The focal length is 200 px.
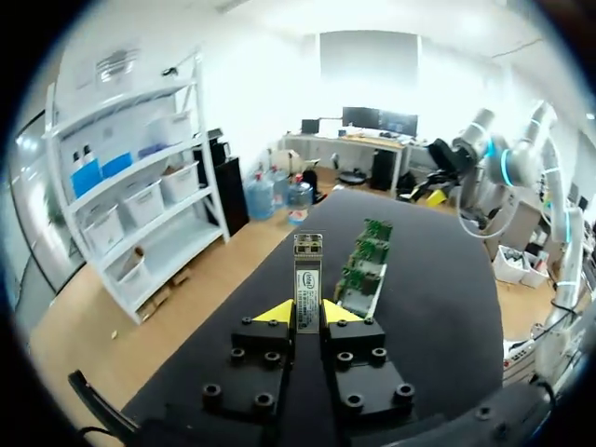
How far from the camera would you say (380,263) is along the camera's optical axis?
13.60 inches

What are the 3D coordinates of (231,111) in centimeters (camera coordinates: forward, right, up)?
(181.0, -85.7, 131.5)

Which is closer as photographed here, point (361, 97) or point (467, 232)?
point (467, 232)

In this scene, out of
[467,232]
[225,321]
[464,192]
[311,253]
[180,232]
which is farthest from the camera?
[464,192]

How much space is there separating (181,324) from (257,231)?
1.164 metres

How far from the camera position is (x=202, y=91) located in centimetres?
103.8

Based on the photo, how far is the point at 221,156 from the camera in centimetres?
160.0

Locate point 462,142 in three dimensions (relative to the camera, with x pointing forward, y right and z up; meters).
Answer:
(0.337, 0.384, 0.213)

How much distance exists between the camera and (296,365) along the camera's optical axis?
284 millimetres

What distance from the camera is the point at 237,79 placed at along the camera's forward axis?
5.527 feet

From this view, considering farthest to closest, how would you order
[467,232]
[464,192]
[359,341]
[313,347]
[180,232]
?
[464,192] > [180,232] > [467,232] > [313,347] > [359,341]

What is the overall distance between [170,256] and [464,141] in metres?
1.878

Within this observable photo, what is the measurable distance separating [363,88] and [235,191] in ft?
8.020

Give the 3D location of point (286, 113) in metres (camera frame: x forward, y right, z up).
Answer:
(2.654, -0.325, 1.775)

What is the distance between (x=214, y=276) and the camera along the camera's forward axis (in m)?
1.414

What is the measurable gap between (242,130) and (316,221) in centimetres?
198.4

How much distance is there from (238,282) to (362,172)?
2.488m

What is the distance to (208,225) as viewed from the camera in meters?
1.712

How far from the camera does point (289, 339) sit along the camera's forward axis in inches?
2.97

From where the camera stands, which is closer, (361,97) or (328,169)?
(361,97)

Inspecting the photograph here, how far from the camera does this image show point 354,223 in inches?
25.78

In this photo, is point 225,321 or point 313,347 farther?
point 225,321

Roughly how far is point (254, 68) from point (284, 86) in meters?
0.671
